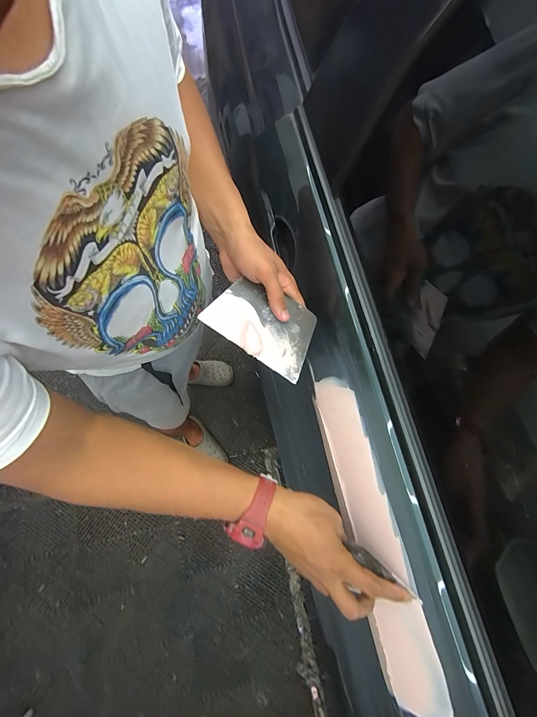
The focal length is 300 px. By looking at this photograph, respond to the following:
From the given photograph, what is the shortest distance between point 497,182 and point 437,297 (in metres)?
0.17

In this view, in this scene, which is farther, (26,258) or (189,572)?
(189,572)

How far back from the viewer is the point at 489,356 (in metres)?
0.56

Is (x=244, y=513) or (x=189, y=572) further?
(x=189, y=572)

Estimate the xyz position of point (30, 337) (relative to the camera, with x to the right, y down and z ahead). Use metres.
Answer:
(-0.186, -0.016, 0.237)

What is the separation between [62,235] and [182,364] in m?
0.48

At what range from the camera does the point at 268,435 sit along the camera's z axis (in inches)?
54.79

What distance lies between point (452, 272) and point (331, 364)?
254 millimetres

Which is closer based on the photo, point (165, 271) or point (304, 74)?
point (165, 271)

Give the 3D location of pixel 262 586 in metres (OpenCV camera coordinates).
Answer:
(-0.023, 0.925, 1.227)

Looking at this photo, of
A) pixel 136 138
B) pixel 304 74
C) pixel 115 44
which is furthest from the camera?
pixel 304 74

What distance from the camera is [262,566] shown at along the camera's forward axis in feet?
4.10

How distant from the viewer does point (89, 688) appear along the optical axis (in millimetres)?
1102

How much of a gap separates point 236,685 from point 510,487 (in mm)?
1226

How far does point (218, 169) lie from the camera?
395mm

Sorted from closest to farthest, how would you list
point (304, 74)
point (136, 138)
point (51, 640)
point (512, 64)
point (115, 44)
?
point (115, 44) → point (136, 138) → point (512, 64) → point (304, 74) → point (51, 640)

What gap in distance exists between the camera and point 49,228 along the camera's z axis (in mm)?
205

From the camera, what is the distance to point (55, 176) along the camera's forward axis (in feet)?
0.64

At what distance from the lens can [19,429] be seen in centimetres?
23.4

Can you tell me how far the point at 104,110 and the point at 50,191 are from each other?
6.7 cm

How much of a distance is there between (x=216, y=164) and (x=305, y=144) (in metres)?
0.17

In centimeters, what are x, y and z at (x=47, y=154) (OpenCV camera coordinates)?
(-13.5, -12.5, 18.6)

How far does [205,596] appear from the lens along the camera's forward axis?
1212 millimetres
